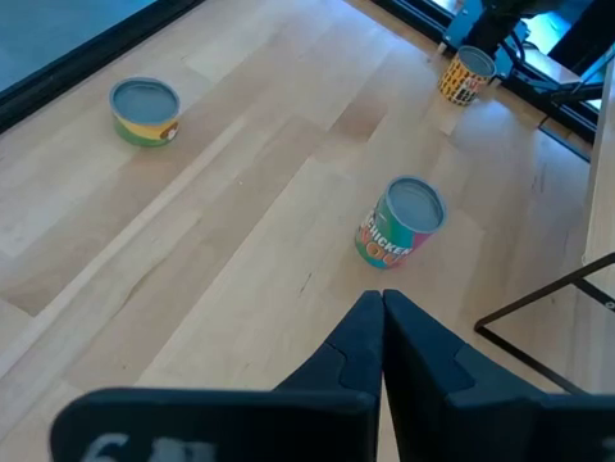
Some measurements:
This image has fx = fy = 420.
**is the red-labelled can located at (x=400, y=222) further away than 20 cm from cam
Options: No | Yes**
Yes

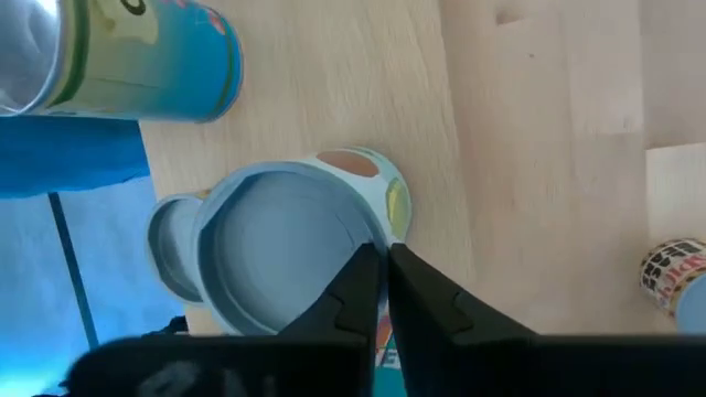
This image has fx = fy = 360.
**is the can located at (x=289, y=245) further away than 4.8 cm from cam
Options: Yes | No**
Yes

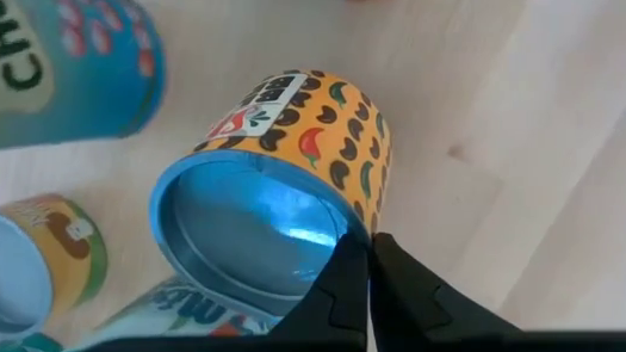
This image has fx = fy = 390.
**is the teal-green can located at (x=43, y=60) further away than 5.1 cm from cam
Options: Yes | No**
Yes

